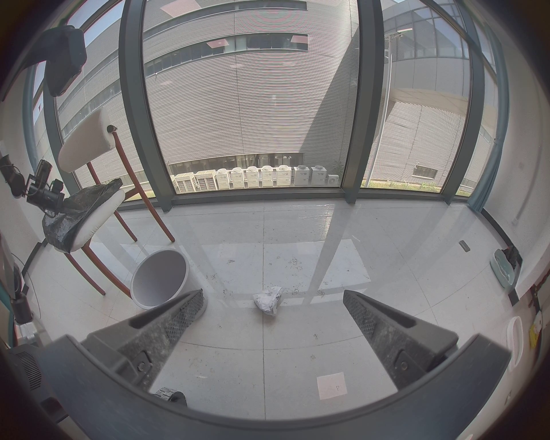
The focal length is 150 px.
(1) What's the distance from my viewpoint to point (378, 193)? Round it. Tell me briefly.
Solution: The camera is 1.12m from point (378, 193).
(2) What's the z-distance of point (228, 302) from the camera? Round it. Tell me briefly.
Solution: That's 0.56m.
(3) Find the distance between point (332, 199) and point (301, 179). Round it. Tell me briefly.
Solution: Close to 0.29m.
